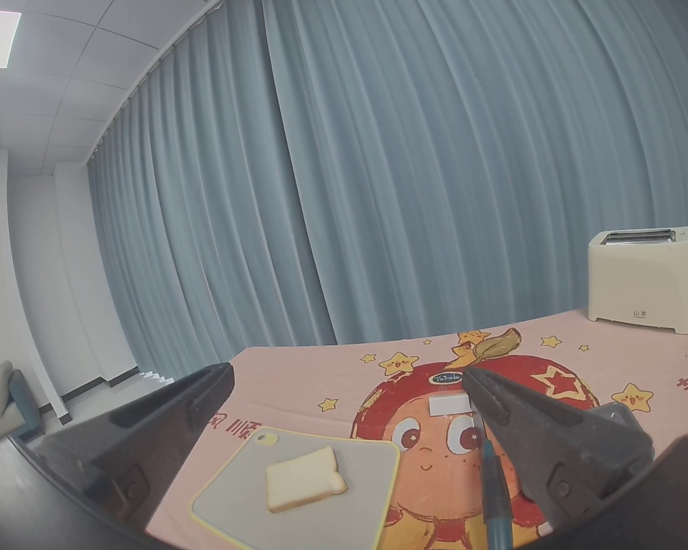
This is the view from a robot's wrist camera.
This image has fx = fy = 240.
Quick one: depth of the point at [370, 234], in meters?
It's roughly 1.072 meters from the lens.
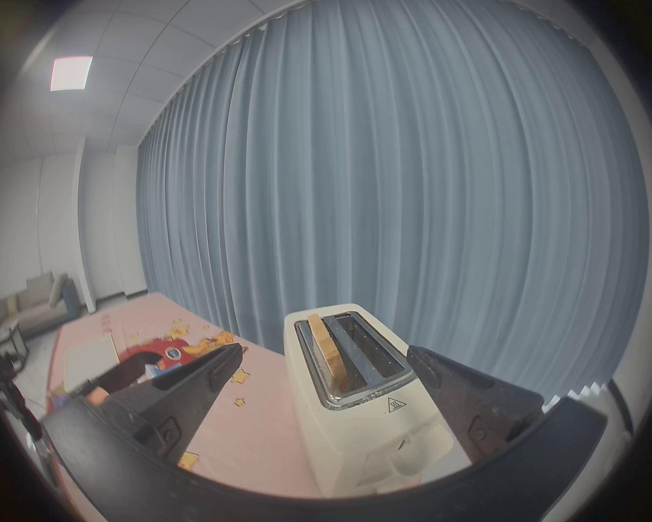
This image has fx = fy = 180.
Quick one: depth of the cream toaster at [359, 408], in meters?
It's roughly 0.110 meters from the lens.
